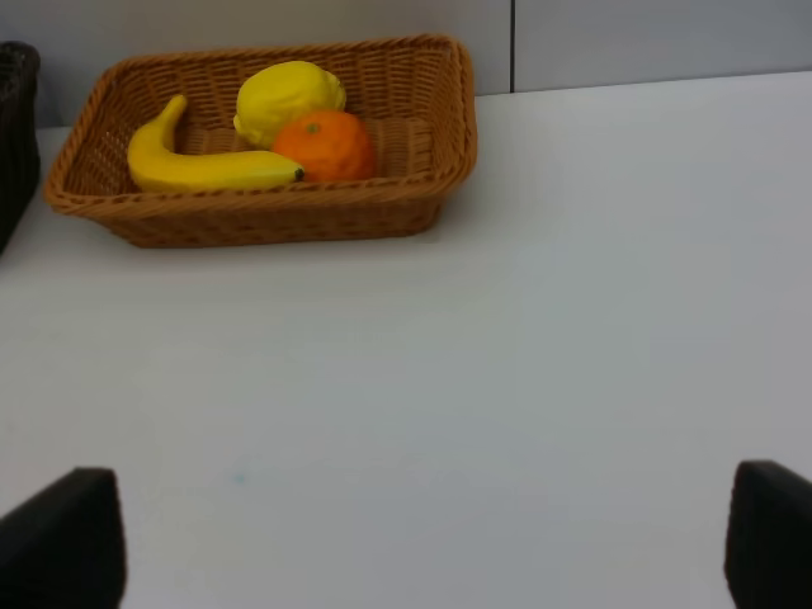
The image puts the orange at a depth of 0.530 m.
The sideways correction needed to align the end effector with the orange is 0.056 m to the left.
